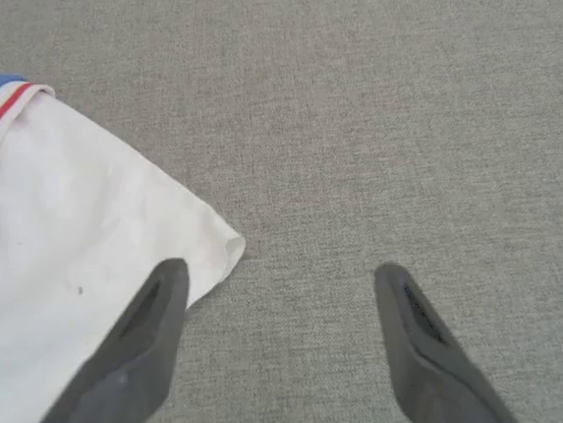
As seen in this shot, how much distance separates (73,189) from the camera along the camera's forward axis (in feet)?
0.620

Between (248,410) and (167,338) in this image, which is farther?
(248,410)

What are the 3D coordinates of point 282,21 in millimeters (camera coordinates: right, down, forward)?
(1, -94, 244)

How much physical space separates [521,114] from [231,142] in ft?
0.384

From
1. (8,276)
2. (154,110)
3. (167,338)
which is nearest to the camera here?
(167,338)

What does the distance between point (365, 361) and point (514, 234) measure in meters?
0.069

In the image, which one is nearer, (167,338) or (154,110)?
(167,338)

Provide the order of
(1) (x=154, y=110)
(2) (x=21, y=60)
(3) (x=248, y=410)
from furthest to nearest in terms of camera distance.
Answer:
(2) (x=21, y=60)
(1) (x=154, y=110)
(3) (x=248, y=410)

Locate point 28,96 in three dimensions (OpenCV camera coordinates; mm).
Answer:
(-110, -50, 208)

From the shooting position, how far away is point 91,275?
169 mm

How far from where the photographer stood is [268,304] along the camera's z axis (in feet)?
0.532

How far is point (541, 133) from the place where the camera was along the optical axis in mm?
193

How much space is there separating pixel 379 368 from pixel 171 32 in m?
0.190

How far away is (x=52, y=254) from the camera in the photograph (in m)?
0.175

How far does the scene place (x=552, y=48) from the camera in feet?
0.717

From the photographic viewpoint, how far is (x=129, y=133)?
20.9cm

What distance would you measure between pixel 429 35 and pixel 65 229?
0.591 feet

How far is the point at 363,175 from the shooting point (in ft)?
0.612

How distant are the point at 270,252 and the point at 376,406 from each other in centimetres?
6.1

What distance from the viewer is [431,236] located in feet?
0.560

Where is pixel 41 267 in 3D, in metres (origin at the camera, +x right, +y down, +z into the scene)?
(-0.087, 0.020, 0.173)

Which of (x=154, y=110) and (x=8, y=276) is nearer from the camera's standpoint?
(x=8, y=276)

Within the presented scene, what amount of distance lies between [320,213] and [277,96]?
6.3 centimetres
